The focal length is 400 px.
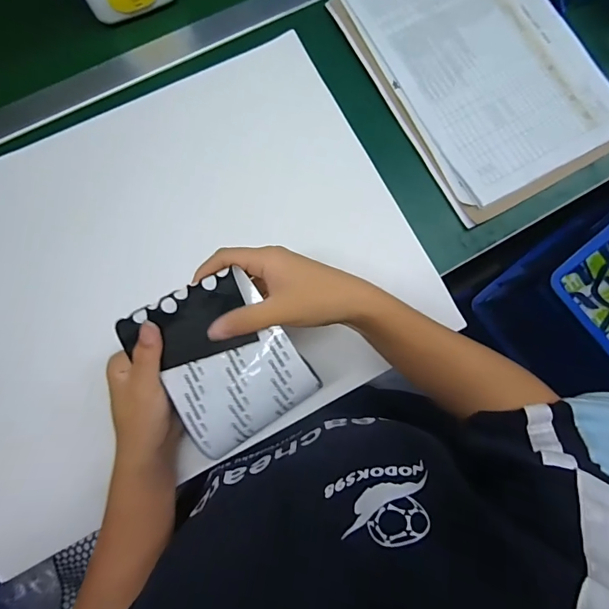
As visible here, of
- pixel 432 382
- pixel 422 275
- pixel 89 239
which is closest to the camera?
pixel 432 382

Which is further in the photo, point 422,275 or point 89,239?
point 89,239

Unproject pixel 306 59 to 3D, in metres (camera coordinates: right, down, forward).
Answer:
(0.003, -0.275, 0.424)

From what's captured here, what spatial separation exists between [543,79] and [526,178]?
124mm

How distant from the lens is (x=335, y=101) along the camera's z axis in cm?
42.0

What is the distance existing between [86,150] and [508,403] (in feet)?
1.57

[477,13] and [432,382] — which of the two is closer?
[432,382]

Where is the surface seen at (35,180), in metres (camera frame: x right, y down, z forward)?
(-0.290, -0.138, 0.430)

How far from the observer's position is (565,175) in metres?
0.41

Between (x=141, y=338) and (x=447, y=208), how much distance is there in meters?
0.32

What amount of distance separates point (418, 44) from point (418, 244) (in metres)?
0.23

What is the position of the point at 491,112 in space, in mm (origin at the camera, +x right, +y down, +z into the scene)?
(206, -212, 417)

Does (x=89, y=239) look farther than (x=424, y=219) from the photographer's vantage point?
Yes

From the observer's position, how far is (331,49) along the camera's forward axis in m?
0.42

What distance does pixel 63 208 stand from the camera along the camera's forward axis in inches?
17.67

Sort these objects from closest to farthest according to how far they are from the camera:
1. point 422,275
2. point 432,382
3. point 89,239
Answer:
point 432,382, point 422,275, point 89,239

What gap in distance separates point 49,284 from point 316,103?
0.36 meters

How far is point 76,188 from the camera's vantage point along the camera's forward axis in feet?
1.46

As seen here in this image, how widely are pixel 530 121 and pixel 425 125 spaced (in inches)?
4.59

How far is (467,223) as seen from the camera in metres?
0.41

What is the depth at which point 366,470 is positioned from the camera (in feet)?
0.89

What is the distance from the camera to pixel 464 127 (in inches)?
16.37

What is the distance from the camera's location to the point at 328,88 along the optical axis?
1.382ft
